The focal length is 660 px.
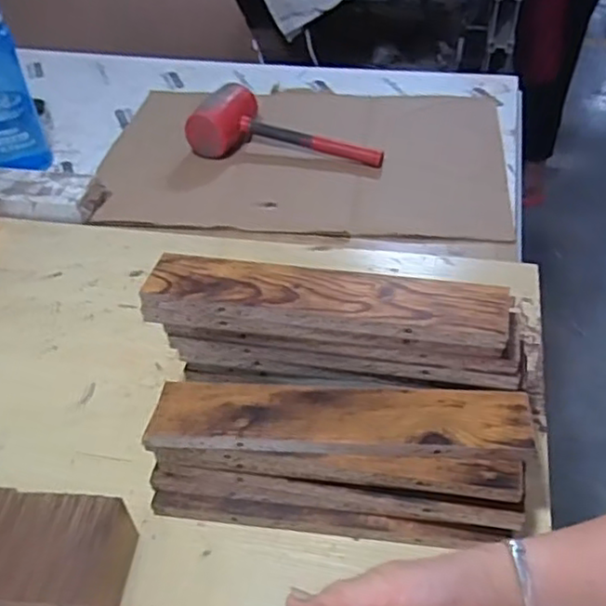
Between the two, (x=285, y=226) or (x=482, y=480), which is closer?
(x=482, y=480)

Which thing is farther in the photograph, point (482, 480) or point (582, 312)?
point (582, 312)

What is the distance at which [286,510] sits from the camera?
54.5 centimetres

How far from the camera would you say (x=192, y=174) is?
1.085m

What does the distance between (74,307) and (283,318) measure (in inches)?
14.21

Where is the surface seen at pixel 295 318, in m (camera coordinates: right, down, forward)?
(-0.006, 0.014, 0.551)

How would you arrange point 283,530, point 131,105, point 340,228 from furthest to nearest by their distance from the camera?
point 131,105 > point 340,228 > point 283,530

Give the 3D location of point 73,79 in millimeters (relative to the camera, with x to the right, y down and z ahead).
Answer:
(-460, -445, 1370)

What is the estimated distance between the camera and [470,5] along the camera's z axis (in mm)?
2144

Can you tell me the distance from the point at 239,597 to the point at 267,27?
1.668m

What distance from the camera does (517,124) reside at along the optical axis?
3.710ft

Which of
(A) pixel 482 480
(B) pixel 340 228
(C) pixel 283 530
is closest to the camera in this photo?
(A) pixel 482 480

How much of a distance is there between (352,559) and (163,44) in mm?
1732

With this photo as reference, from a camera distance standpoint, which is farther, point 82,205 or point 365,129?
point 365,129

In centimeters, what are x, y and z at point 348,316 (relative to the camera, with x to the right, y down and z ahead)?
(3.7, 1.2, 53.9)

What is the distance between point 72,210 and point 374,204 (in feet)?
1.418

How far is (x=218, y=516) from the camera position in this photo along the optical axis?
0.560 m

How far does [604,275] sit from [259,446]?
1978 mm

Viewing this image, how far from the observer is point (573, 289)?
211.4cm

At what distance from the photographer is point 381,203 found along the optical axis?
3.268ft

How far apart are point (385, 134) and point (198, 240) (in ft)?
1.350

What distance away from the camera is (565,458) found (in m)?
1.631

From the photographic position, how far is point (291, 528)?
1.803ft
